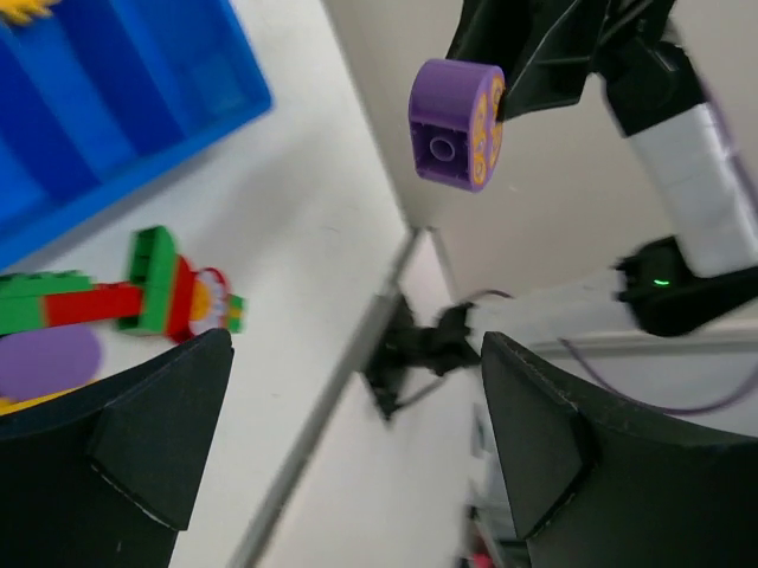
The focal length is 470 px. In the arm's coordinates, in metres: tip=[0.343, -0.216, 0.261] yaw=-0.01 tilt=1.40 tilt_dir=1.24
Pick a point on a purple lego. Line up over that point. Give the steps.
Purple lego: pixel (456, 135)
Going straight down, the gripper lands at: (9, 379)
Gap right in the picture: about 0.053 m
Gap up in the picture: about 0.107 m
Picture right, in the arm's axes = (cos(yaw), sin(yaw)) = (cos(-0.01), sin(-0.01)) = (1.000, -0.010)
Picture up, in the arm's axes = (-sin(yaw), cos(yaw)) = (0.010, 1.000)
Move = gap right * picture right + gap up * picture up = 0.053 * (1.000, -0.010) + 0.107 * (0.010, 1.000) = (0.054, 0.106) m
Target = tip + move = (0.343, -0.216) + (0.054, 0.106) = (0.397, -0.110) m
Length of the move = sqrt(0.054^2 + 0.106^2) = 0.119 m
Lined up to begin with (within 0.02 m)? 0.119 >= 0.02, so no
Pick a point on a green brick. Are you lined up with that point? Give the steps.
Green brick: pixel (19, 312)
Going straight down, the gripper lands at: (9, 379)
Gap right in the picture: about -0.004 m
Gap up in the picture: about 0.037 m
Picture right, in the arm's axes = (cos(yaw), sin(yaw)) = (cos(-0.01), sin(-0.01)) = (1.000, -0.010)
Picture up, in the arm's axes = (-sin(yaw), cos(yaw)) = (0.010, 1.000)
Move = gap right * picture right + gap up * picture up = -0.004 * (1.000, -0.010) + 0.037 * (0.010, 1.000) = (-0.004, 0.037) m
Target = tip + move = (0.343, -0.216) + (-0.004, 0.037) = (0.339, -0.179) m
Length of the move = sqrt((-0.004)^2 + 0.037^2) = 0.037 m
Lined up (within 0.02 m)? 0.037 >= 0.02, so no
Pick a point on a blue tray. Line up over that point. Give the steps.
Blue tray: pixel (120, 88)
Going straight down, the gripper lands at: (9, 379)
Gap right in the picture: about 0.021 m
Gap up in the picture: about 0.210 m
Picture right, in the arm's axes = (cos(yaw), sin(yaw)) = (cos(-0.01), sin(-0.01)) = (1.000, -0.010)
Picture up, in the arm's axes = (-sin(yaw), cos(yaw)) = (0.010, 1.000)
Move = gap right * picture right + gap up * picture up = 0.021 * (1.000, -0.010) + 0.210 * (0.010, 1.000) = (0.023, 0.210) m
Target = tip + move = (0.343, -0.216) + (0.023, 0.210) = (0.366, -0.006) m
Length of the move = sqrt(0.023^2 + 0.210^2) = 0.211 m
Lined up to begin with (within 0.02 m)? 0.211 >= 0.02, so no
